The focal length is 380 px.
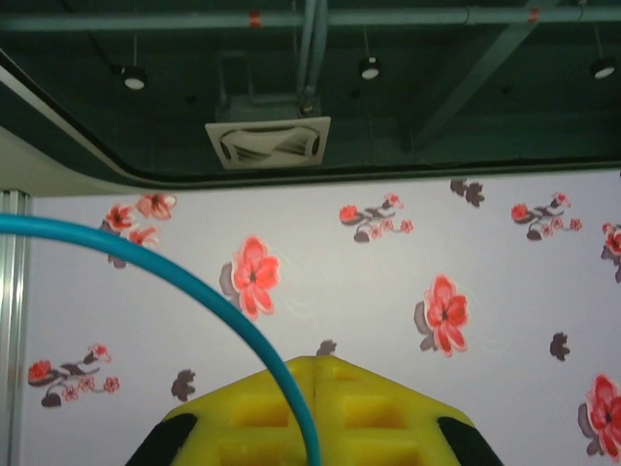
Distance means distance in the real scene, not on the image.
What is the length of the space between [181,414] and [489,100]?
15.255ft

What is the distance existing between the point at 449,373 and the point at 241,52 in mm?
2831

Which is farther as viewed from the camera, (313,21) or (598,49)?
(598,49)

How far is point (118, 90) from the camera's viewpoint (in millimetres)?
3302

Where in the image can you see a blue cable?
(195,282)

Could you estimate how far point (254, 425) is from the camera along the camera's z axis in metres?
0.073

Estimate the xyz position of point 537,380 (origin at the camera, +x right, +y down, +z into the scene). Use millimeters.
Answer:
(343, 223, 572)

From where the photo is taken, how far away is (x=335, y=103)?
12.998ft

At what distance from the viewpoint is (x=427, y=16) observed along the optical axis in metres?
2.281

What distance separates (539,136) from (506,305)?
4.453 m

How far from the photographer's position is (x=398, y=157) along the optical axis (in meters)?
4.133

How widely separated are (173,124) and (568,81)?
12.913 ft

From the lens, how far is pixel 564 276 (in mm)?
607

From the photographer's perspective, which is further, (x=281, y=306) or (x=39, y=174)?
(x=39, y=174)

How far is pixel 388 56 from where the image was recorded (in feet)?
11.023

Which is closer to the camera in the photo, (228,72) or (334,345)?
(334,345)

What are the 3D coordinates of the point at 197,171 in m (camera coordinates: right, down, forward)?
(-1.127, -0.611, 3.793)

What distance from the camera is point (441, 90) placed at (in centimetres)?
345.3
